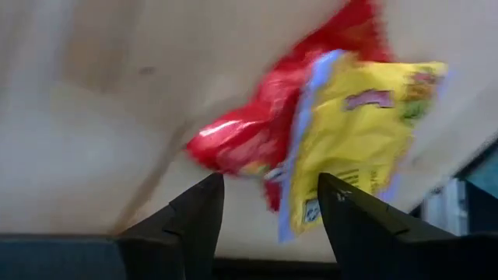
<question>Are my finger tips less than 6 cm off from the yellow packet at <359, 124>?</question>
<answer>yes</answer>
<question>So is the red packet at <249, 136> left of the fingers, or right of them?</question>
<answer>left</answer>
